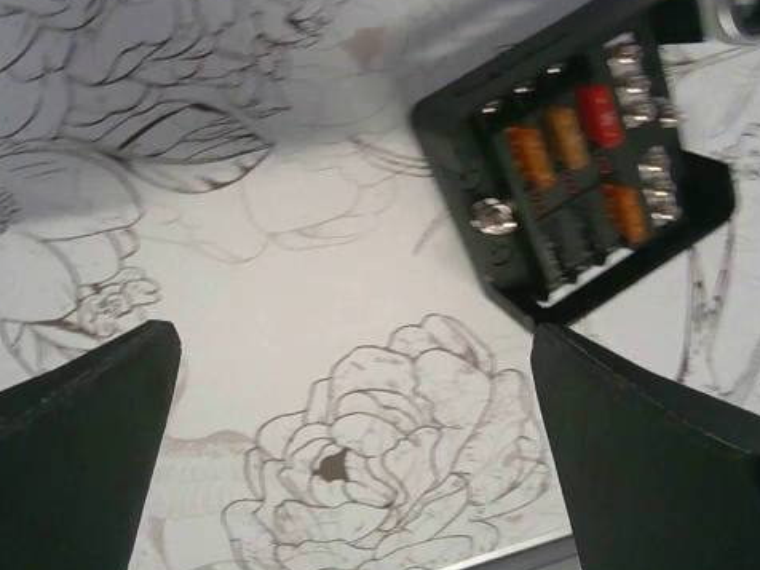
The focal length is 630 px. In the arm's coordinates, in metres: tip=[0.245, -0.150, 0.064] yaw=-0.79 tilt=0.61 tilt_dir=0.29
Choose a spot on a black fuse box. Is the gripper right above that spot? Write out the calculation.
Black fuse box: pixel (572, 186)
Spot straight below the gripper: (279, 253)
Offset right in the image ≈ 0.092 m
Offset up in the image ≈ 0.022 m
Image right, in the arm's axes = (cos(yaw), sin(yaw)) = (cos(-0.79), sin(-0.79)) = (0.704, -0.710)
Image up, in the arm's axes = (-sin(yaw), cos(yaw)) = (0.710, 0.704)
Move = offset right * image right + offset up * image up = 0.092 * (0.704, -0.710) + 0.022 * (0.710, 0.704) = (0.080, -0.050) m
New position = tip + move = (0.245, -0.150) + (0.080, -0.050) = (0.325, -0.200) m
Length of the move = sqrt(0.080^2 + (-0.050)^2) = 0.094 m
Lined up (within 0.02 m)? 0.094 >= 0.02, so no
